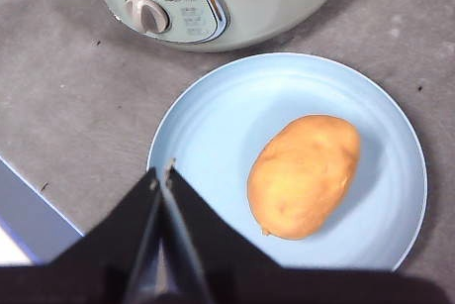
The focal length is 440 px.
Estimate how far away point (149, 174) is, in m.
0.12
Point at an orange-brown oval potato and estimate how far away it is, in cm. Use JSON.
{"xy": [300, 177], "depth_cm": 28.8}
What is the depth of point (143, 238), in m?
0.09
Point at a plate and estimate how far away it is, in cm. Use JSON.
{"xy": [217, 128], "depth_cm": 38.1}
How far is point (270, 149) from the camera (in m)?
0.31
